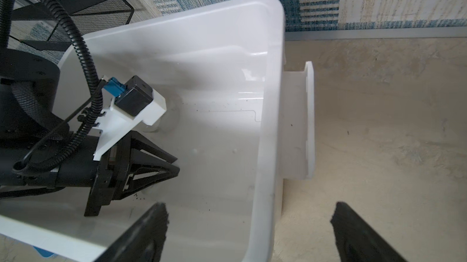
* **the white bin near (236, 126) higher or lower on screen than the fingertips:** higher
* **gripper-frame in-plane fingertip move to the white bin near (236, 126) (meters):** 0.020 left, 0.100 down
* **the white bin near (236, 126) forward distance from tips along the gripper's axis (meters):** 0.229
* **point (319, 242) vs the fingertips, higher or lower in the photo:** lower
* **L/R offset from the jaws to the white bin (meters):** 0.020 left
